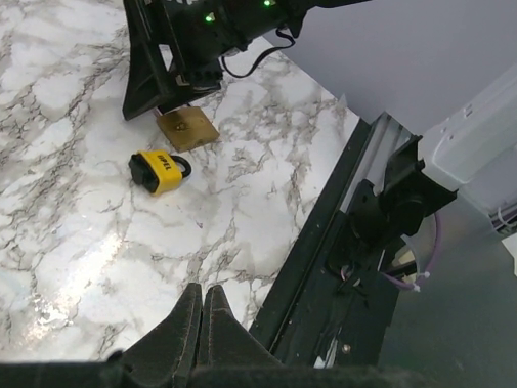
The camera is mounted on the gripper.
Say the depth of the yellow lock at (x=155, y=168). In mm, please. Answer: Roughly 429 mm.
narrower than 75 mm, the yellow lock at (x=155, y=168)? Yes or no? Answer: Yes.
